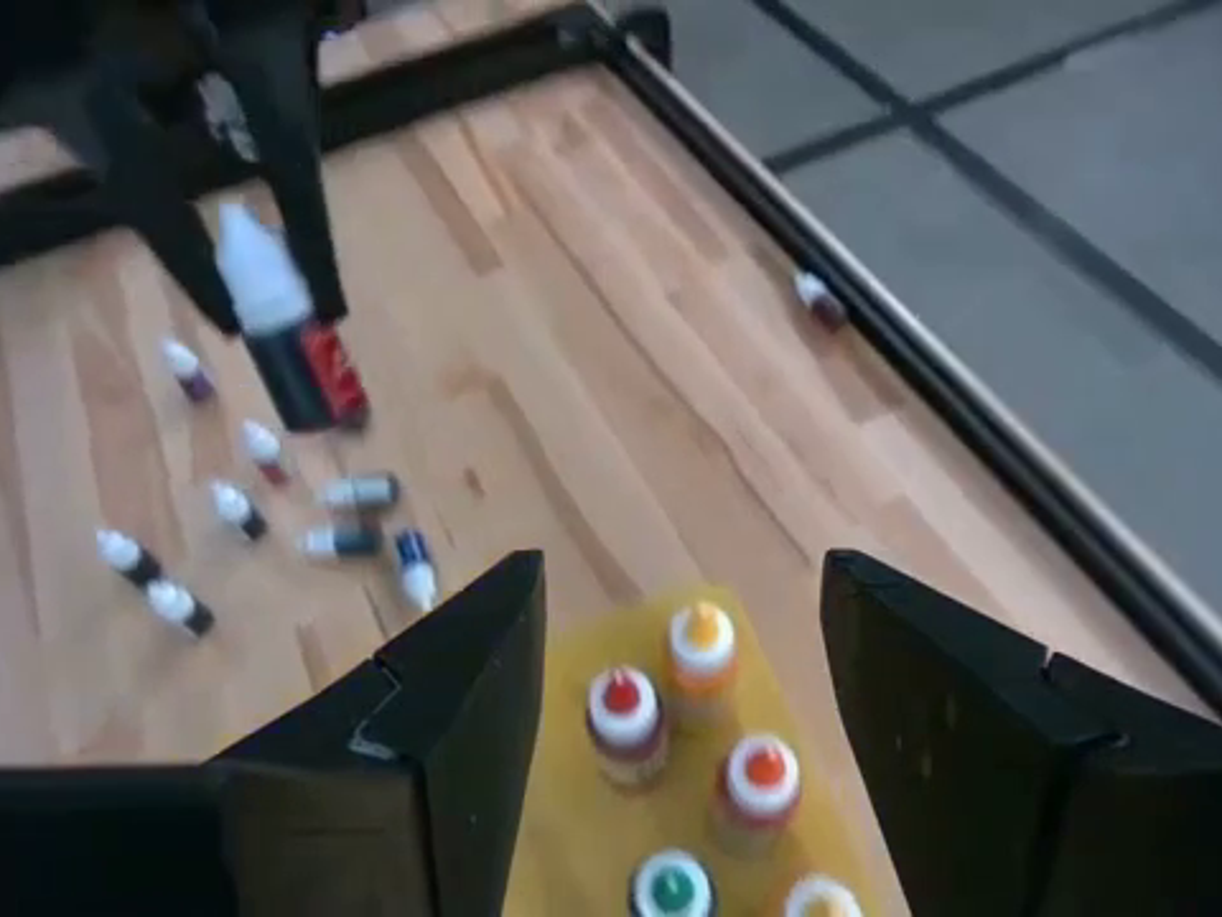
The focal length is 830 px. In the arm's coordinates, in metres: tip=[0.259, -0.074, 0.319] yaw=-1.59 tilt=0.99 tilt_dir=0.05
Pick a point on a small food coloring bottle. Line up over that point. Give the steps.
Small food coloring bottle: pixel (296, 332)
Where the gripper would land: (715, 913)
Error right in the picture ≈ -0.078 m
Error up in the picture ≈ 0.069 m
Picture right, in the arm's axes = (cos(yaw), sin(yaw)) = (cos(-1.59), sin(-1.59)) = (-0.019, -1.000)
Picture up, in the arm's axes = (-sin(yaw), cos(yaw)) = (1.000, -0.019)
Move = error right · picture right + error up · picture up = -0.078 · (-0.019, -1.000) + 0.069 · (1.000, -0.019) = (0.070, 0.077) m
New position = tip + move = (0.259, -0.074) + (0.070, 0.077) = (0.329, 0.003) m
Length of the move = √(0.070² + 0.077²) = 0.104 m
Lined up before the move (within 0.02 m)? 0.104 ≥ 0.02, so no
